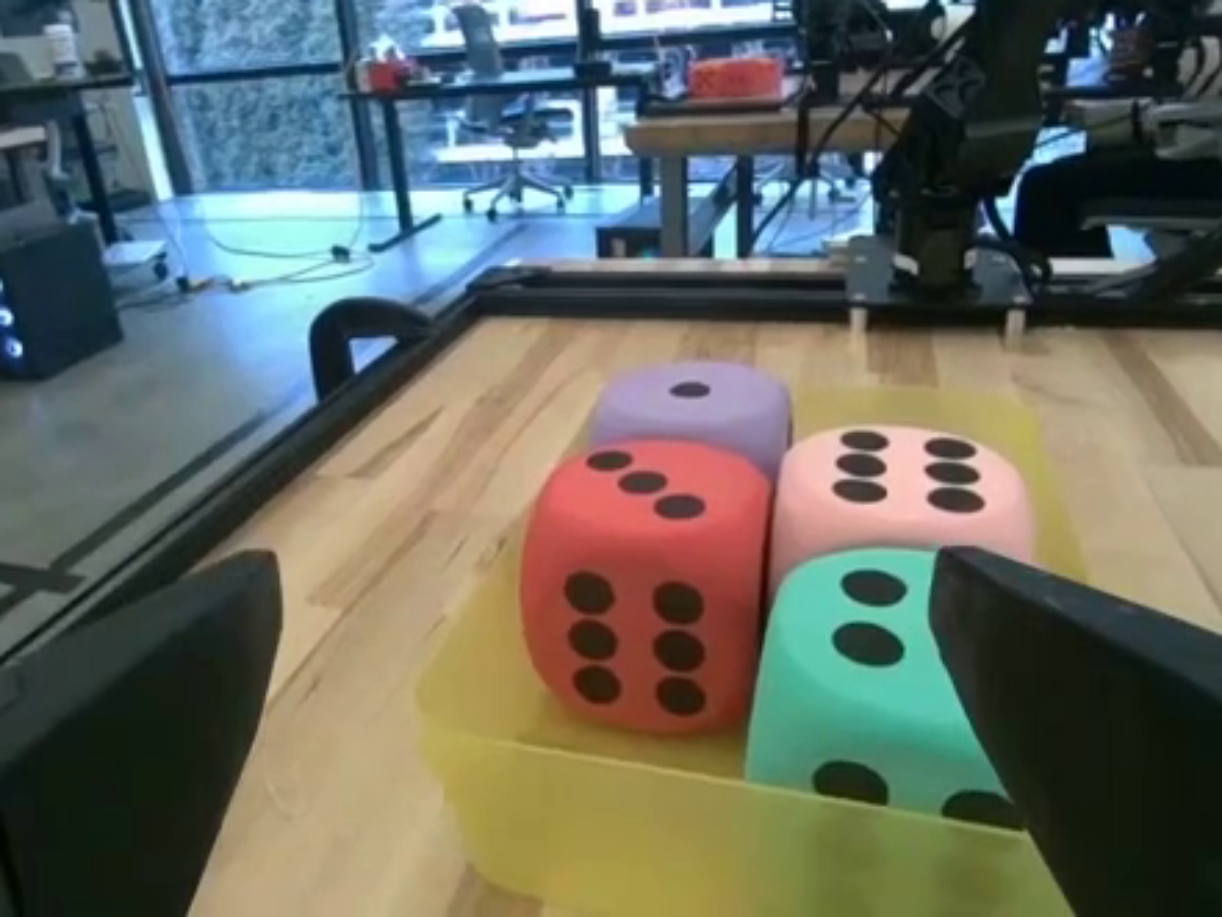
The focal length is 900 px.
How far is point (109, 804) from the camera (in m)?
0.071
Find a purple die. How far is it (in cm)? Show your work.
Position in the image: (694, 403)
Edge pixels: (605, 395), (790, 428)
Size in pixels = sqrt((790 - 605)^2 + (428 - 395)^2) = 188 px
Actual size: about 7.8 cm
Distance = focal length * actual size / size in pixels = 900 * 7.8 / 188 = 37.3 cm
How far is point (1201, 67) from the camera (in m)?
1.613
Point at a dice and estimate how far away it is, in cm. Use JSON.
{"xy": [647, 530], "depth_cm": 28.6}
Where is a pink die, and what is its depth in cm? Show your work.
Position in the image: (885, 486)
Edge pixels: (774, 517), (1024, 482)
Size in pixels = sqrt((1024 - 774)^2 + (517 - 482)^2) = 252 px
Actual size: about 8.3 cm
Distance = focal length * actual size / size in pixels = 900 * 8.3 / 252 = 29.6 cm
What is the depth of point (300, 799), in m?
0.303
